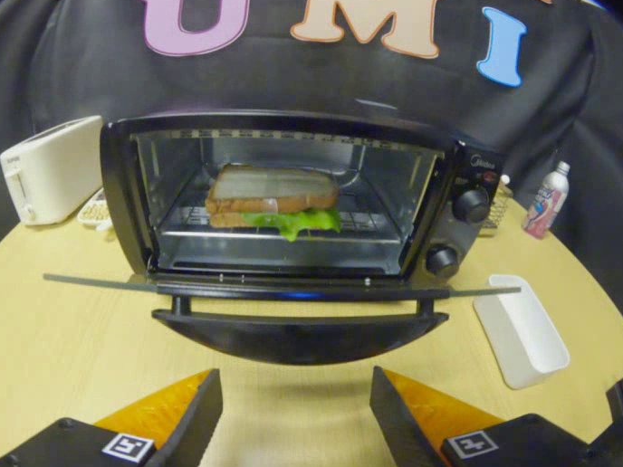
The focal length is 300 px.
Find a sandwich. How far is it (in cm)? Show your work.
Location: (282, 198)
Edges: (206, 199), (335, 207)
Size in the image = sqrt((335 - 206)^2 + (207 - 199)^2) = 129 px
Physical size: about 11.4 cm
Depth = focal length * physical size / size in the image = 300 * 11.4 / 129 = 26.5 cm
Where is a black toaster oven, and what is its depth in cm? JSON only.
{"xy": [415, 173], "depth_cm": 25.0}
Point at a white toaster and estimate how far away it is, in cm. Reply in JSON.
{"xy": [56, 176], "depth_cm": 31.8}
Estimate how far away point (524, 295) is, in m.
0.283
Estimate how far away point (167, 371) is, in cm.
21.3
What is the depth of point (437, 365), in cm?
24.0
